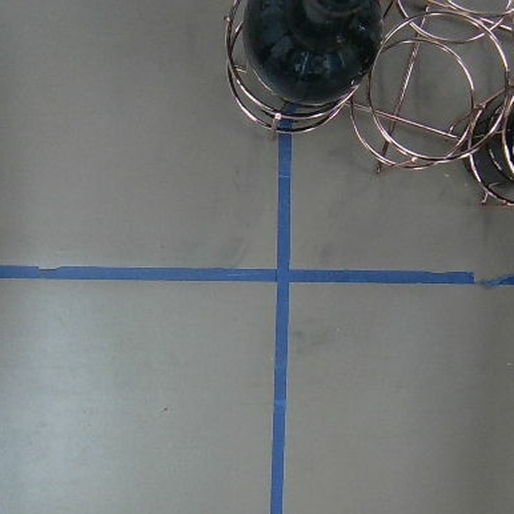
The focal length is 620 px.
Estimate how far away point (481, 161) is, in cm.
44.5
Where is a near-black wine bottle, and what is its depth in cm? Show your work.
Position in the image: (310, 49)
Edges: (247, 52), (377, 52)
Apparent size = 377 − 247 = 130 px
Real size ≈ 6.6 cm
Distance from the camera = focal length × real size ÷ apparent size = 620 × 6.6 ÷ 130 = 31.5 cm
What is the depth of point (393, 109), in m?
0.470
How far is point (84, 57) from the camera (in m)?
0.454
